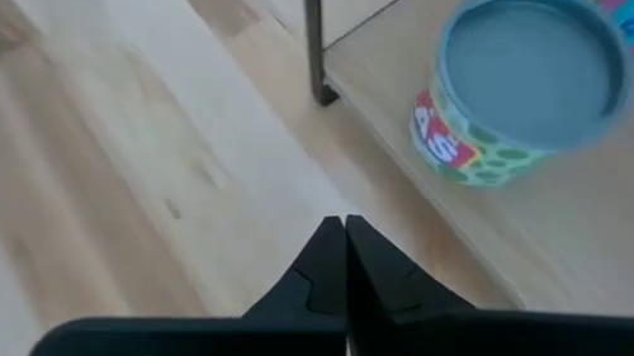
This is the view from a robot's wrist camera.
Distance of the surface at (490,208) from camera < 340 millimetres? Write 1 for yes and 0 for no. 1
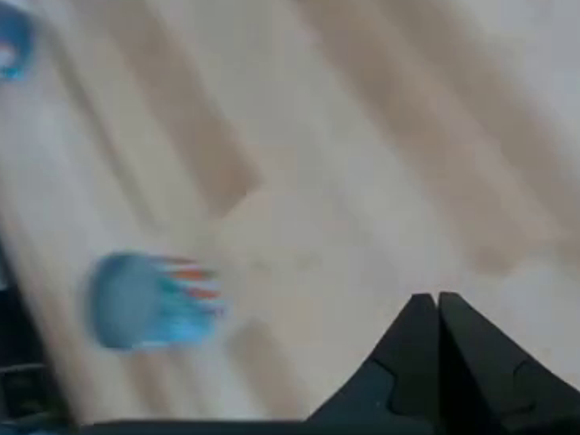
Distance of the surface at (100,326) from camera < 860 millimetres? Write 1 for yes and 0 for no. 1
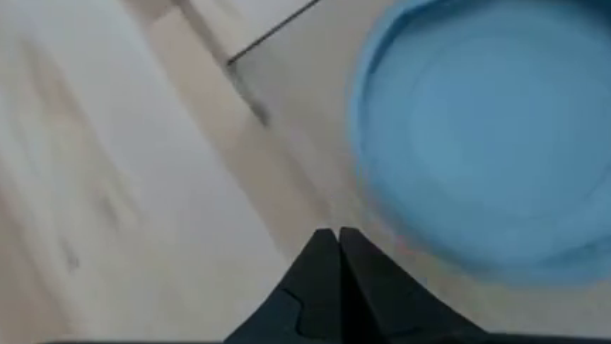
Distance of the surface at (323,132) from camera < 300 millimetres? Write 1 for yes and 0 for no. 1
